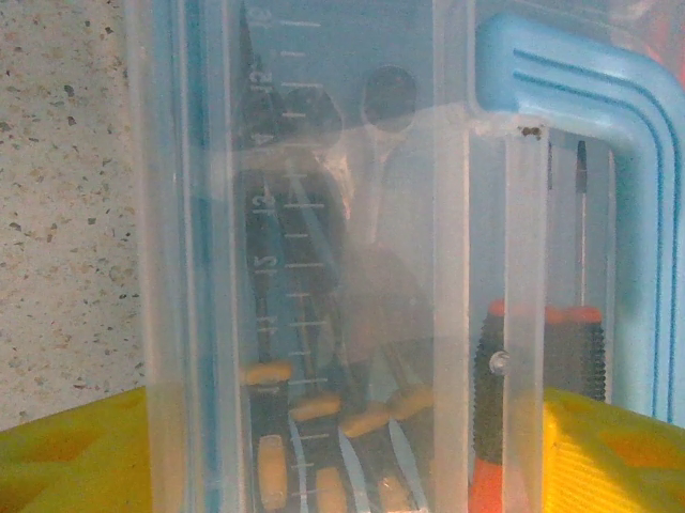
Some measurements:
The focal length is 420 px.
The picture puts the spot at <11, 297> at a depth of 158 millimeters.
A string stretched from the spot at <577, 400> to the spot at <11, 297> would measure 190 millimeters.
In this image, the depth of the spot at <569, 95> is roughly 83 millimeters.
The z-distance from the camera to the spot at <131, 337> is 175 millimeters.
The range from the camera to the spot at <5, 185> is 156 millimeters.
Looking at the spot at <577, 400> and the spot at <28, 105>, the one further back is the spot at <28, 105>.
The distance between the lens and the spot at <23, 450> is 67 millimeters.
